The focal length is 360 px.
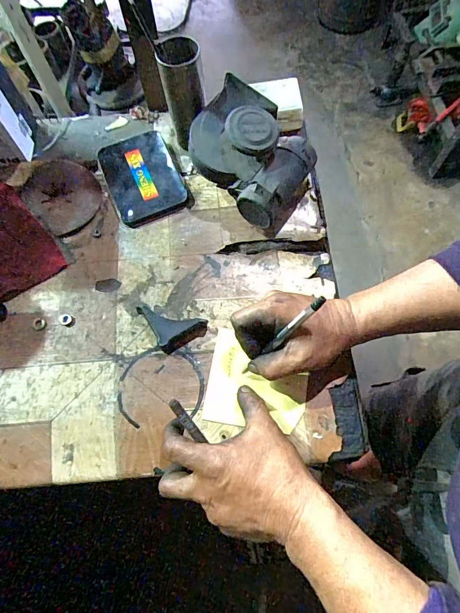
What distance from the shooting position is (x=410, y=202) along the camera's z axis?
1.490m

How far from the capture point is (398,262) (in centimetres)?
137.4

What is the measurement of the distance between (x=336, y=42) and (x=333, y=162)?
2.228 feet

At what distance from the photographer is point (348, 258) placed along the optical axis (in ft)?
4.551

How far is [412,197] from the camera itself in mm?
1497

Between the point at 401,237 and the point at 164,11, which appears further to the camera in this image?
the point at 164,11

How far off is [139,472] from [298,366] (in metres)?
0.195

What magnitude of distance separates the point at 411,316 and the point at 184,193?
31.4cm

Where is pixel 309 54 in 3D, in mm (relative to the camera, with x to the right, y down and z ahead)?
(390, -1242, 1799)

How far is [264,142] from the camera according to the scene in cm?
40.4

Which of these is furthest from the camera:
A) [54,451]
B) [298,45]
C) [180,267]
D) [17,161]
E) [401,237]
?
[298,45]

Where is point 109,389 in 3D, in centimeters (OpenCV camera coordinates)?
(-13.1, 9.0, 39.5)

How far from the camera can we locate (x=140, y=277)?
44.6cm

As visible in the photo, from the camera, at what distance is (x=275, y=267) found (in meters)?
0.452

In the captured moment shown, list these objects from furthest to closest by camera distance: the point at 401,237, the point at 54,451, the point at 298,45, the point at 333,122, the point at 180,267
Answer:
1. the point at 298,45
2. the point at 333,122
3. the point at 401,237
4. the point at 180,267
5. the point at 54,451

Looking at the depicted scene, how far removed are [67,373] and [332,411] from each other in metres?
0.291

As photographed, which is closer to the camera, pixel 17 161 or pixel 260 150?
pixel 260 150

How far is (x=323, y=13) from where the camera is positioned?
1786 millimetres

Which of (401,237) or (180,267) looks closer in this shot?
(180,267)

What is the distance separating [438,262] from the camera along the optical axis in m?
0.356

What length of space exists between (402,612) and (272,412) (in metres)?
0.188

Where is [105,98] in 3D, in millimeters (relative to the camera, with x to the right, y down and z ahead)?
(-590, -989, 1731)

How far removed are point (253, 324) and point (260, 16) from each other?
2.295 metres
